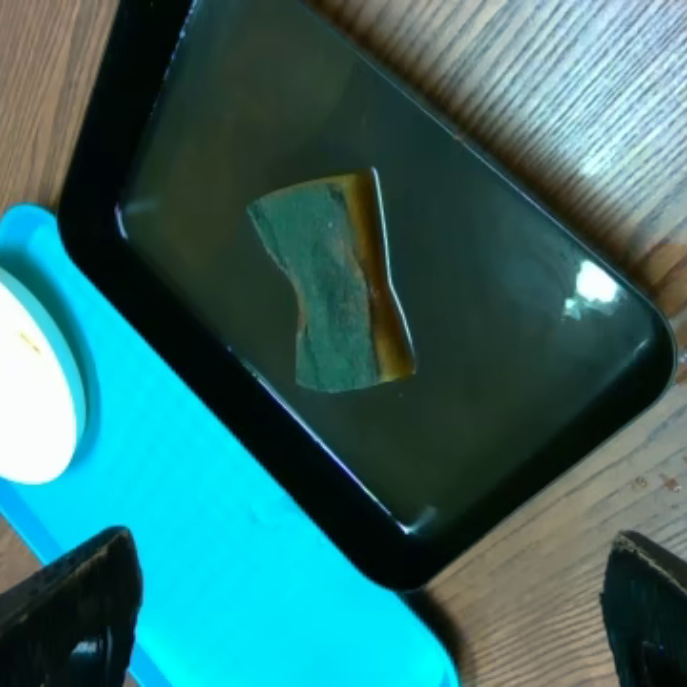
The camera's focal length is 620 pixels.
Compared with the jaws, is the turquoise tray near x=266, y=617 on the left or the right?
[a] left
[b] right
a
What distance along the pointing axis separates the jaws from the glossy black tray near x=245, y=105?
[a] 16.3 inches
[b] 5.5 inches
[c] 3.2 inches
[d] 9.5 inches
d
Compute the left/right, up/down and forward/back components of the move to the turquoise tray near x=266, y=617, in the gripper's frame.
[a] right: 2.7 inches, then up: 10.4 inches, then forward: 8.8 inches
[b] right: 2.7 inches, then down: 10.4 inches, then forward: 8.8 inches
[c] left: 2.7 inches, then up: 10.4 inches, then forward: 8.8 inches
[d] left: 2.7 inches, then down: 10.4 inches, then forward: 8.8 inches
d
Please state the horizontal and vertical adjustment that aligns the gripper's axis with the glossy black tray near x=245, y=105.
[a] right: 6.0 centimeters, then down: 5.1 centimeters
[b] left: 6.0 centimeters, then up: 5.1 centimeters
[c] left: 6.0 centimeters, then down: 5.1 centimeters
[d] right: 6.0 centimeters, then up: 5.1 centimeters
b
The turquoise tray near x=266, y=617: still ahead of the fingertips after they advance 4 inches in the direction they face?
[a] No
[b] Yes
b
